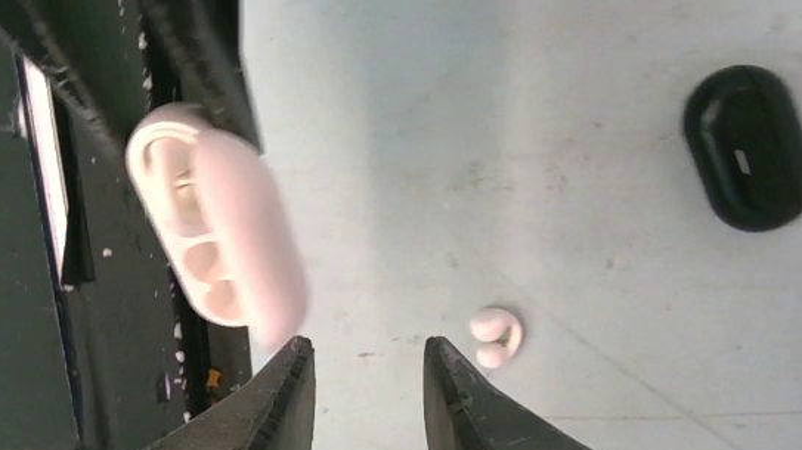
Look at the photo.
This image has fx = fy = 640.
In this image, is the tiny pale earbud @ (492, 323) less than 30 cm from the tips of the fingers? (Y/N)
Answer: Y.
